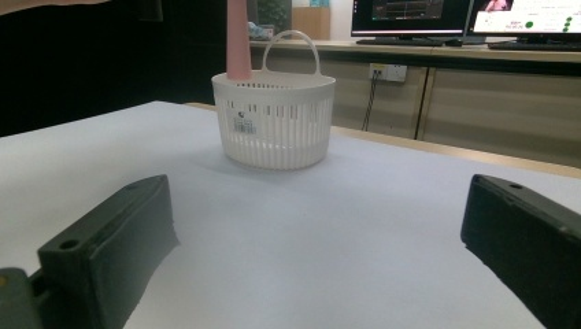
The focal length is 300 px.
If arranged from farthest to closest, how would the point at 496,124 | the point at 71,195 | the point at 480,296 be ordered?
the point at 496,124 > the point at 71,195 > the point at 480,296

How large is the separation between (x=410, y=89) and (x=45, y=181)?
4.668 ft

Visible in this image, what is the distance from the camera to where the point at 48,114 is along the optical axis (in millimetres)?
810

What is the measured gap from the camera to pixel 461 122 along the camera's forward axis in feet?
4.543

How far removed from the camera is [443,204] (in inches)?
11.58

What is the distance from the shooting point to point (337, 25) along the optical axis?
13.152 ft

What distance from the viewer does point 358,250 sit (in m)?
0.237

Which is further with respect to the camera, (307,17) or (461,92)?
(307,17)

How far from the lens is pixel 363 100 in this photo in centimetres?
153.4

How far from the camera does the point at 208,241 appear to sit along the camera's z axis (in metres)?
0.248

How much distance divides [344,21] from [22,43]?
3.844 meters

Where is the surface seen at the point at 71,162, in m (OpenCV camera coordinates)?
(-0.290, -0.002, 0.393)

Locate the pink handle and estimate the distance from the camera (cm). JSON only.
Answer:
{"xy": [240, 41], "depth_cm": 41.0}

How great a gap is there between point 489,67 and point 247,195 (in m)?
1.330

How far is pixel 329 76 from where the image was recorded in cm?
157.0

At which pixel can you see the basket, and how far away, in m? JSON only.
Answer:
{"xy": [274, 124], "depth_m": 0.333}

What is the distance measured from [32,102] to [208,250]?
2.767ft

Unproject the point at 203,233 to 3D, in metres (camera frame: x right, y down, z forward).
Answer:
(-0.075, 0.060, 0.257)

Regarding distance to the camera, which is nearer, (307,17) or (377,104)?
(377,104)
